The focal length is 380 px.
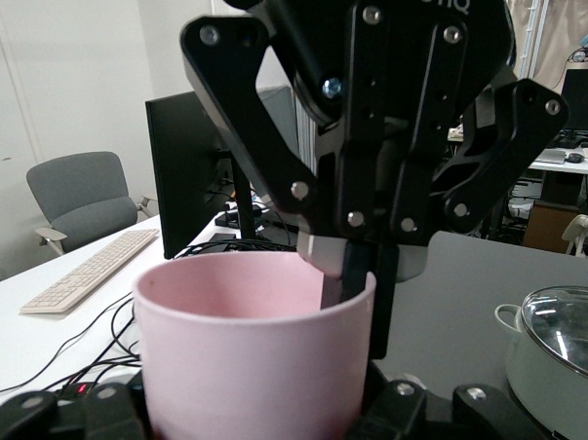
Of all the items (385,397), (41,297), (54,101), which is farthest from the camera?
(54,101)

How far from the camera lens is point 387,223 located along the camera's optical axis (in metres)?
0.12

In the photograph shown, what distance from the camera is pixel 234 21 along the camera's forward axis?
0.11 meters

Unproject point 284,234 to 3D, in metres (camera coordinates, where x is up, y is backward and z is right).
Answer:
(-0.042, -1.120, -0.029)

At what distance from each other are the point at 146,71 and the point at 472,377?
8.349 ft

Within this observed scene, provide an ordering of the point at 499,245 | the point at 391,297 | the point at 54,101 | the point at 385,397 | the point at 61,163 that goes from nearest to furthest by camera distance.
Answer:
the point at 385,397 → the point at 391,297 → the point at 499,245 → the point at 61,163 → the point at 54,101

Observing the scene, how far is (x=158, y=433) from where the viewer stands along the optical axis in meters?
0.10

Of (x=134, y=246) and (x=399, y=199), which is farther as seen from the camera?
(x=134, y=246)

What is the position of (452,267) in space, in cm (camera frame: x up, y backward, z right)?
(-12.4, -98.5, 41.5)

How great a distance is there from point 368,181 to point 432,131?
2.7cm

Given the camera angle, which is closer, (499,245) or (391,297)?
(391,297)

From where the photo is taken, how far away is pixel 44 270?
1.07 meters

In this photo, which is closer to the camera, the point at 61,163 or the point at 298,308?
the point at 298,308

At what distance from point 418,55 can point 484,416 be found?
0.11 metres

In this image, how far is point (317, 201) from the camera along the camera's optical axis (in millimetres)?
117

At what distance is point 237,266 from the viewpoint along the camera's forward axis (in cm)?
14.4

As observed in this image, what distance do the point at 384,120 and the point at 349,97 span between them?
0.01 metres

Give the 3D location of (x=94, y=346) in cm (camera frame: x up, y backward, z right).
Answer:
(-25.8, -76.1, -40.8)

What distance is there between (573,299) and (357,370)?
66.1 cm

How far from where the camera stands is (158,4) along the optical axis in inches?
88.52

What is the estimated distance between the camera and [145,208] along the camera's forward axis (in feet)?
6.72

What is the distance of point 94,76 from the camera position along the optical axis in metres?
2.18
